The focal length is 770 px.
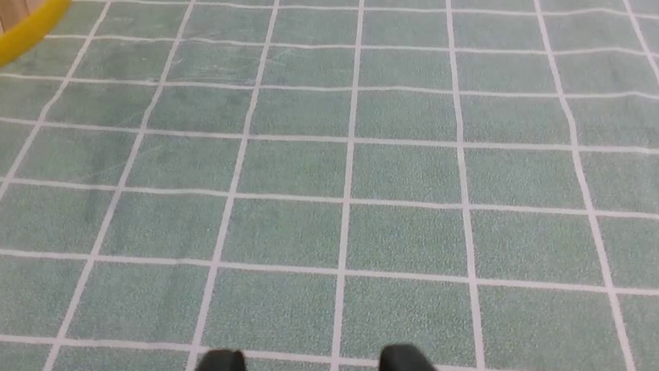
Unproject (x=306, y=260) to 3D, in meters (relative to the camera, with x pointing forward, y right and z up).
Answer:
(0.292, -0.009, -0.028)

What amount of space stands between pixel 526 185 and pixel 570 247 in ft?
0.119

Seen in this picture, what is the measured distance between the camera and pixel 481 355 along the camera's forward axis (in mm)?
261

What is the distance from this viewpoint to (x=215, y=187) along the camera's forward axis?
0.322 meters

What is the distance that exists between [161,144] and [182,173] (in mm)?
23

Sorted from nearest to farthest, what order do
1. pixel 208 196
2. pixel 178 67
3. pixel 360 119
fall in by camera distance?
1. pixel 208 196
2. pixel 360 119
3. pixel 178 67

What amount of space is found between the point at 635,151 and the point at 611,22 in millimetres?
108

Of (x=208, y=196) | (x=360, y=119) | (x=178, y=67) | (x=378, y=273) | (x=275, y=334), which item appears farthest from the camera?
(x=178, y=67)

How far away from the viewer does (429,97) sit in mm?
370

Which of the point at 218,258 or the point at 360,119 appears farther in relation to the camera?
the point at 360,119

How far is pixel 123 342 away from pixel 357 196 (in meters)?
0.112

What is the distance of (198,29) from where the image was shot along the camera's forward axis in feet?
1.364

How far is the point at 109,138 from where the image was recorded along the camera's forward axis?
0.345 metres

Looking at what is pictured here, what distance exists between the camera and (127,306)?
0.274 m

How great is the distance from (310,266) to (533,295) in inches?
3.19

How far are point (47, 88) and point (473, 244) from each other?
219mm

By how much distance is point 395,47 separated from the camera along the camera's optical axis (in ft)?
1.322

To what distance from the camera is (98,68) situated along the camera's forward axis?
1.274ft

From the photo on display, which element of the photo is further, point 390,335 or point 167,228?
point 167,228

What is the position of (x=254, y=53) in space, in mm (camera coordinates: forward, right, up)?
(399, -39, 68)

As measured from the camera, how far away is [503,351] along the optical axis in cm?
26.3

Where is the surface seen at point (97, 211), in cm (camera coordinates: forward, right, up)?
(31.0, -9.5, -1.1)

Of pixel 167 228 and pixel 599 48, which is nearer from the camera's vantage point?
pixel 167 228
